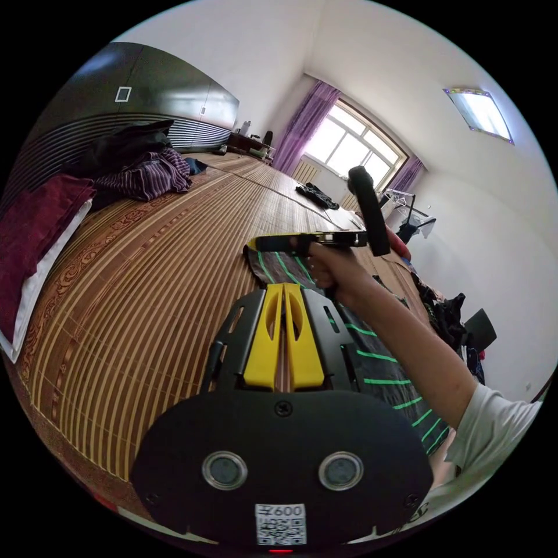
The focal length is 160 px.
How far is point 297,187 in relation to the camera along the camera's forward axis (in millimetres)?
1380

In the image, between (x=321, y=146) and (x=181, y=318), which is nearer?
(x=181, y=318)

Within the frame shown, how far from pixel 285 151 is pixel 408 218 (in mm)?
3637

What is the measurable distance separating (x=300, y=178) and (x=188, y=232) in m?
5.026

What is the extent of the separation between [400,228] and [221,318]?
4282mm

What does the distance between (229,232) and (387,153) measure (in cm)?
630.3

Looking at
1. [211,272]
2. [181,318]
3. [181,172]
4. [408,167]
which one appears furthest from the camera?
[408,167]

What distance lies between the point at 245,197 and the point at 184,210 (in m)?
0.348

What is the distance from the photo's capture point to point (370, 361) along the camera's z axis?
383 mm

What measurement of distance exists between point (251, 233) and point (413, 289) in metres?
1.354

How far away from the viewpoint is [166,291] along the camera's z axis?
0.857ft

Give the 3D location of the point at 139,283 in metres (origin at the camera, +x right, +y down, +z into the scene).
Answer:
(-0.263, -0.002, 0.237)

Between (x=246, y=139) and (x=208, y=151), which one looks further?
(x=246, y=139)

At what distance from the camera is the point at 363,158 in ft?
12.757

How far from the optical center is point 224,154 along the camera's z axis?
1343 millimetres

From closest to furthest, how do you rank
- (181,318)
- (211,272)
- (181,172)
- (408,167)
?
1. (181,318)
2. (211,272)
3. (181,172)
4. (408,167)

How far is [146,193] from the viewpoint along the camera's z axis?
37.3cm

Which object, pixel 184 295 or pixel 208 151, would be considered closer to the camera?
pixel 184 295

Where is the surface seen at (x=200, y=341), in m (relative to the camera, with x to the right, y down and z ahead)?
(-0.134, 0.091, 0.241)

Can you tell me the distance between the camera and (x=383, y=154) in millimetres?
3699

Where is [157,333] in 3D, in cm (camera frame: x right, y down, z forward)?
(-19.6, 7.7, 21.0)

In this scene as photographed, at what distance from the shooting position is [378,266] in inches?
39.78

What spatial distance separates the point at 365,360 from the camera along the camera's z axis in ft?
1.241
